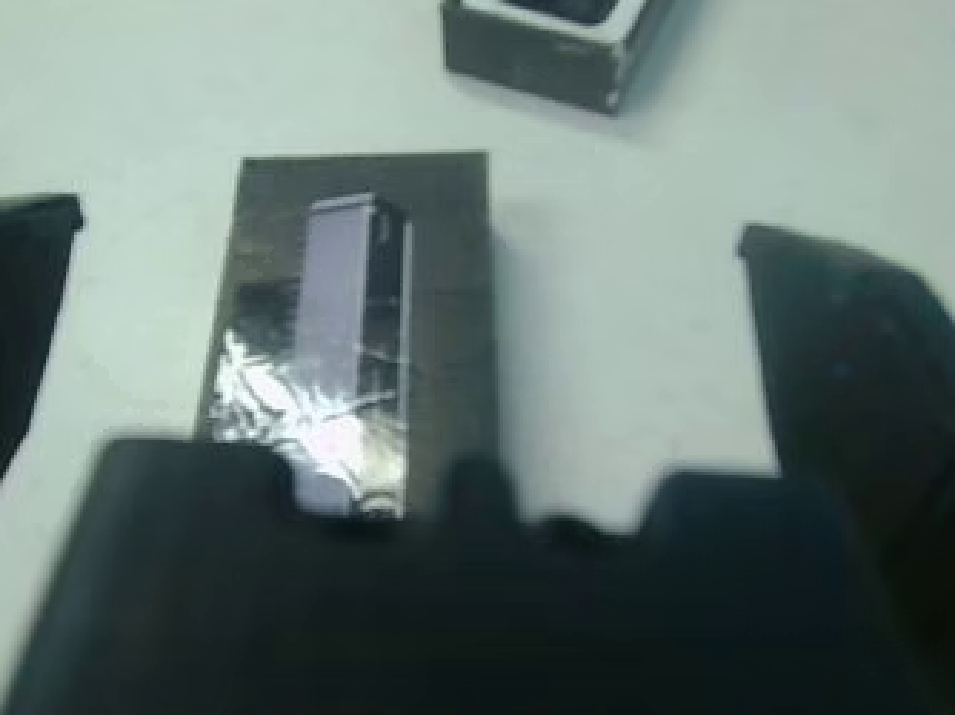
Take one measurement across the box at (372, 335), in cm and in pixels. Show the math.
Physical size: about 5.2 cm
Edge pixels: (213, 340), (493, 332)
Apparent size = sqrt((493 - 213)^2 + (340 - 332)^2) = 280 px
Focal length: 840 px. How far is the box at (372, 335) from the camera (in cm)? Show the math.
Depth = focal length * physical size / apparent size = 840 * 5.2 / 280 = 15.6 cm
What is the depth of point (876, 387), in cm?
7.9
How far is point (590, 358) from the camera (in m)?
0.177
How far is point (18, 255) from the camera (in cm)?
9.5
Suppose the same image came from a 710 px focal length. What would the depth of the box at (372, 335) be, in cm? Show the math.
Depth = focal length * physical size / apparent size = 710 * 5.2 / 280 = 13.2 cm
